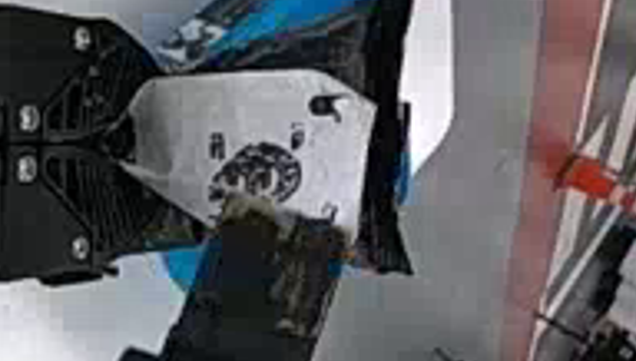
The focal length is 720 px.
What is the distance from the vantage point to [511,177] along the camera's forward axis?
13.627 ft

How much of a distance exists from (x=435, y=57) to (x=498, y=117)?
278.6 centimetres

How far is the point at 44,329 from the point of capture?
1.693 ft

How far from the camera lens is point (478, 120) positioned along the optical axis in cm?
328.8

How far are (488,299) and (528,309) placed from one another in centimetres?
152.0

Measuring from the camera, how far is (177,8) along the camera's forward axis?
1.522 feet

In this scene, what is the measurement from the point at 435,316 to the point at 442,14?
3714 millimetres

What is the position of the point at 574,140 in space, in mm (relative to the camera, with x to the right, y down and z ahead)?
(1859, -286, 5005)

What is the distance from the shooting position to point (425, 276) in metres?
3.754

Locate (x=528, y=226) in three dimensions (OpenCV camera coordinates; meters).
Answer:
(1.527, 0.336, 5.075)

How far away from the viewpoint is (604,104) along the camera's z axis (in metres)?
5.144

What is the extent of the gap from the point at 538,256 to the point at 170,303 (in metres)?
5.651

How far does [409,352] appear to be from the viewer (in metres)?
4.181

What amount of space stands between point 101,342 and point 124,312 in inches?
1.10

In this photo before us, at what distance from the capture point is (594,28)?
4.058m

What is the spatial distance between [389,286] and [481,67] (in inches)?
43.78

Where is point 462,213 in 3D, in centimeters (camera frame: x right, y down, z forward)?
(76.4, 17.3, 372.5)

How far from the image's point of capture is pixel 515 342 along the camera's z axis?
6.677 meters
